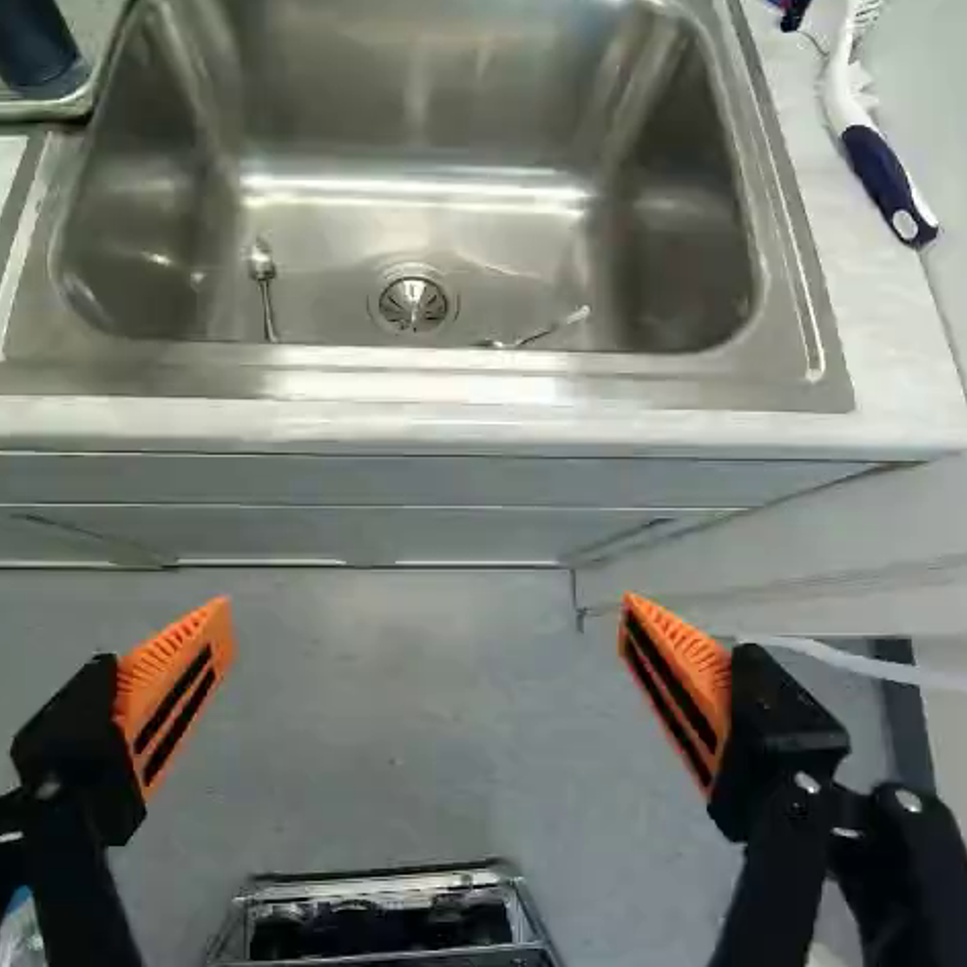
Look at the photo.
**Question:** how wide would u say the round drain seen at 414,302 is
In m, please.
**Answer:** 0.094 m

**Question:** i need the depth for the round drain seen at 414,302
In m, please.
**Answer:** 0.608 m

